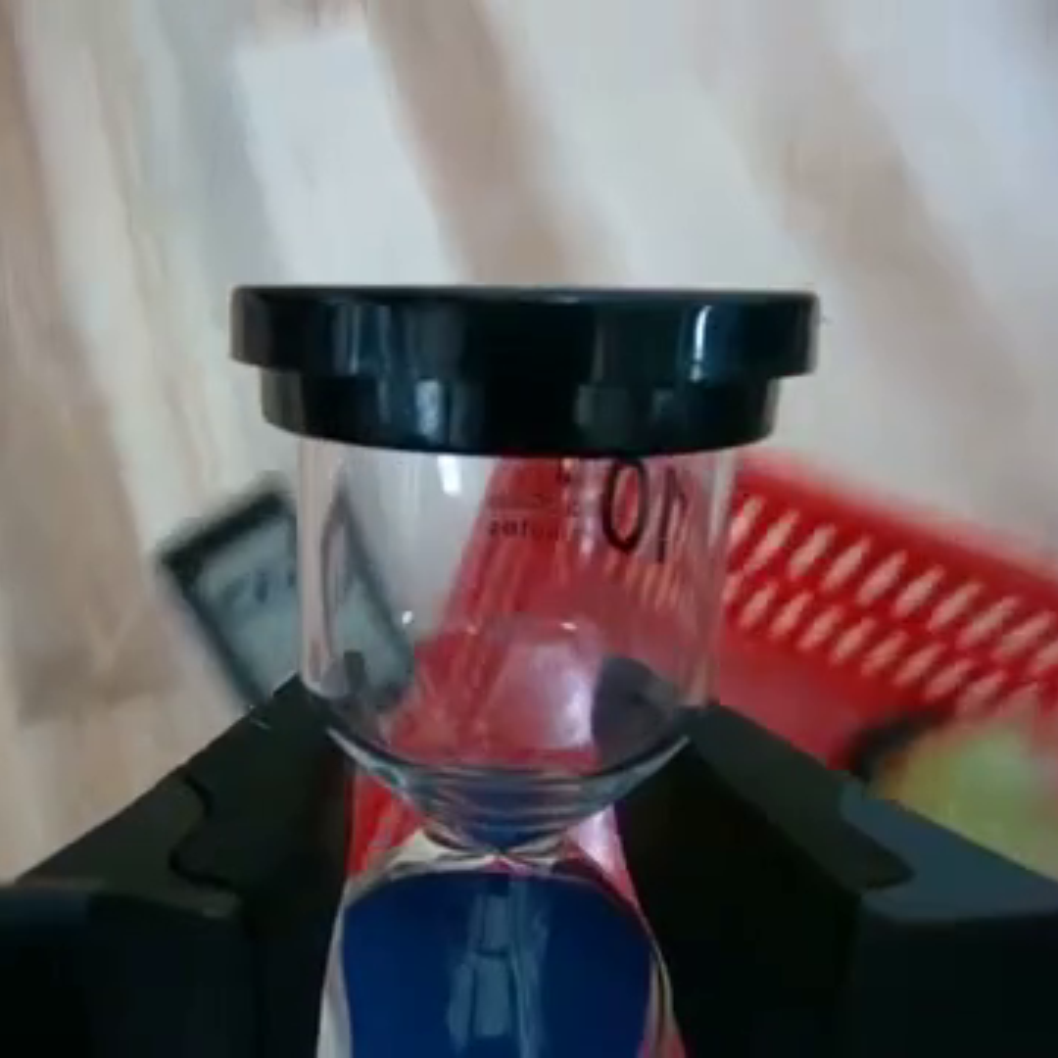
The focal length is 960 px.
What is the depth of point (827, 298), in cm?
25.2
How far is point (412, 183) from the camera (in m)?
0.27
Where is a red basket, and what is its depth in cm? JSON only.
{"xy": [897, 618], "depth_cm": 19.1}
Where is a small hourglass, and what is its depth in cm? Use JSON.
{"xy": [524, 421], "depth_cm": 6.4}
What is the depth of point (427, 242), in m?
0.26
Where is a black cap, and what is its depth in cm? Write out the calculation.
Position in the image: (427, 368)
Endpoints: (524, 289), (524, 454)
Span in the image = 454 − 289 = 165 px
Actual span ≈ 1.1 cm
Depth = focal length × actual span ÷ span in the image = 960 × 1.1 ÷ 165 = 6.4 cm
